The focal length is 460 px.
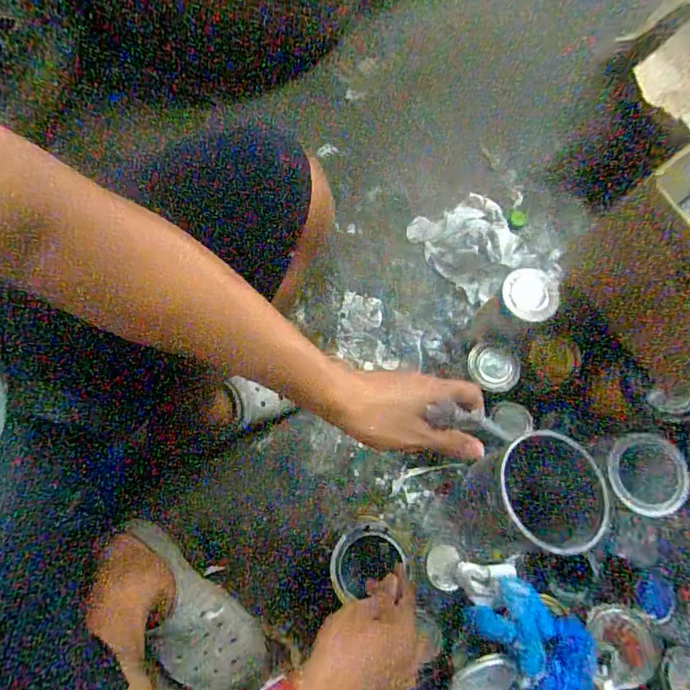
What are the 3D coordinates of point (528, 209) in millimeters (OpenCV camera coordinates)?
(337, -250, 853)

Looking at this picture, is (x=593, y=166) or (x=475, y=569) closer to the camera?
(x=475, y=569)

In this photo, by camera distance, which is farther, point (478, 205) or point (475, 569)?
point (478, 205)

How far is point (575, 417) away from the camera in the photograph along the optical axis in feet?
2.191

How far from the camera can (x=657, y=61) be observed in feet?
2.451

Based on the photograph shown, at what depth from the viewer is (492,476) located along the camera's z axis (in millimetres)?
693

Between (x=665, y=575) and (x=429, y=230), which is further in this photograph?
(x=429, y=230)

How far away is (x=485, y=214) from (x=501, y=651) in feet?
2.177

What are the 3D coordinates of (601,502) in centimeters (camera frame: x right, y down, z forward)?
(35.2, 21.6, 63.7)

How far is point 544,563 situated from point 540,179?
63.5 centimetres

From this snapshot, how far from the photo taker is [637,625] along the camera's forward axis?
612 millimetres

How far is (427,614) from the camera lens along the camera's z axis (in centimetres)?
62.0

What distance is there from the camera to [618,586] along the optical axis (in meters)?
0.621

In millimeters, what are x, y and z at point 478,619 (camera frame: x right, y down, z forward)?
(174, 357, 600)

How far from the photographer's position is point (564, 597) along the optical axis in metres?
0.599

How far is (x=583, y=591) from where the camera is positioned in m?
0.607

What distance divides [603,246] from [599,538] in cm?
39.6

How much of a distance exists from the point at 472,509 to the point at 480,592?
11.0 centimetres

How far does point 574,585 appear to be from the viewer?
0.608m

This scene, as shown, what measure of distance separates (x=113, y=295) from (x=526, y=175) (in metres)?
0.763

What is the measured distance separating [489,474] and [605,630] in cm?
23.3
